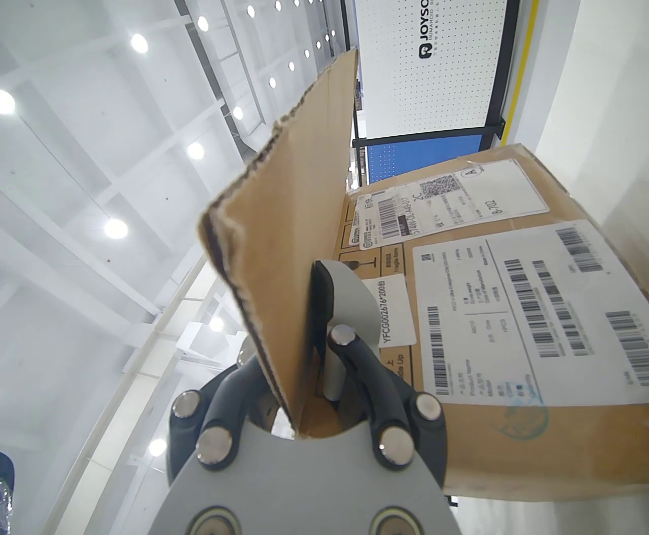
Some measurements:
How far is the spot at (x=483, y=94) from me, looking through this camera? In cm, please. 163.3
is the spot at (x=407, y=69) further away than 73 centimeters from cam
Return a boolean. True
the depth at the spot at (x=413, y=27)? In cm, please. 144.1
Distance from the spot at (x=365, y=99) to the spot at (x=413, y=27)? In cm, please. 54.7
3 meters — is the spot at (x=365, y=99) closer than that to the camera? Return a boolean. True
